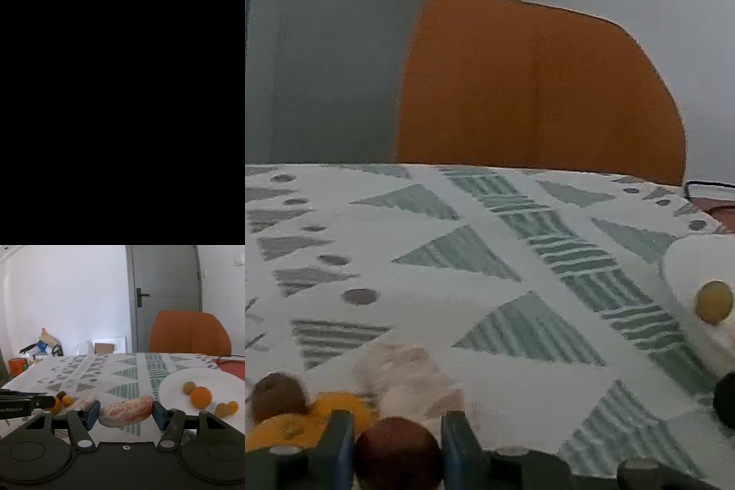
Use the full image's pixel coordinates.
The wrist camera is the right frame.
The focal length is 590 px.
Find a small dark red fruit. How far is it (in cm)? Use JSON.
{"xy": [398, 458], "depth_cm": 12.8}
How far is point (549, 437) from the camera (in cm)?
24.7
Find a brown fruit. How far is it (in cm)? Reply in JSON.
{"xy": [275, 395], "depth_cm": 22.4}
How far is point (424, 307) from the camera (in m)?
0.319
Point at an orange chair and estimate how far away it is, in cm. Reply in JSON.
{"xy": [538, 86], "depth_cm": 81.0}
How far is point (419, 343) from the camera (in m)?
0.292
